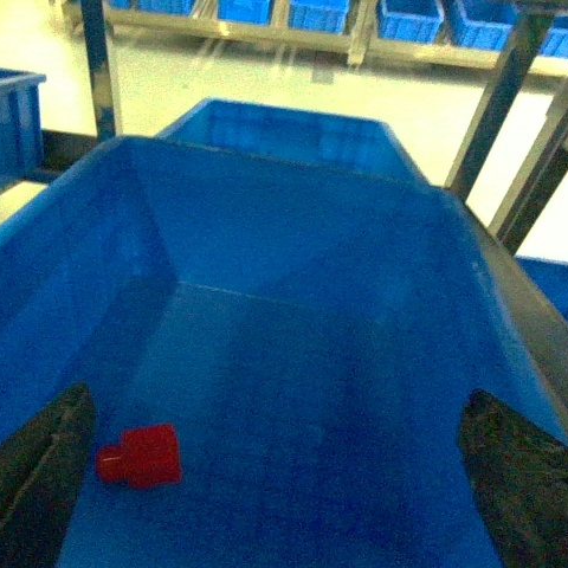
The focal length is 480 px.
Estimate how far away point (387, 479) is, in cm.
37.3
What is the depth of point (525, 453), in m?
0.080
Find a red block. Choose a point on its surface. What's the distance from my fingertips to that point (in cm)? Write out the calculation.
Where the fingertips would meet: pixel (270, 404), depth ≈ 10.1 cm
Red block: pixel (142, 454), depth ≈ 34.2 cm
Ahead = object depth − fingertip depth = 34.2 − 10.1 = 24.1 cm
Right of the fingertips ≈ -7.0 cm
Down from the fingertips ≈ 9.1 cm
Straight-line distance = √(ahead² + right² + down²) = √(24.1² + (-7.0)² + 9.1²) = 26.7 cm
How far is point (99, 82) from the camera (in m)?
0.819
